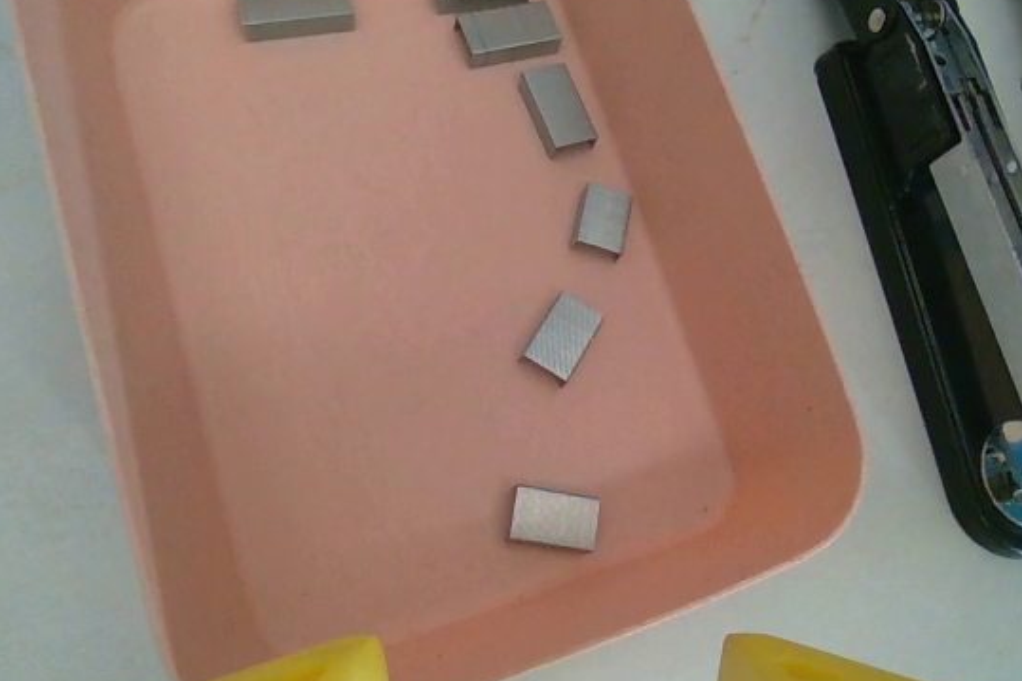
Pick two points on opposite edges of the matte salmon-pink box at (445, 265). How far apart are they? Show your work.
Actual span ≈ 13.0 cm
Endpoints: (92, 355), (763, 185)
Apparent span = √((763 − 92)² + (355 − 185)²) = 692 px
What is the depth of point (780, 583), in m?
0.182
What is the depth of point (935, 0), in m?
0.201
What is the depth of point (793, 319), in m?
0.155
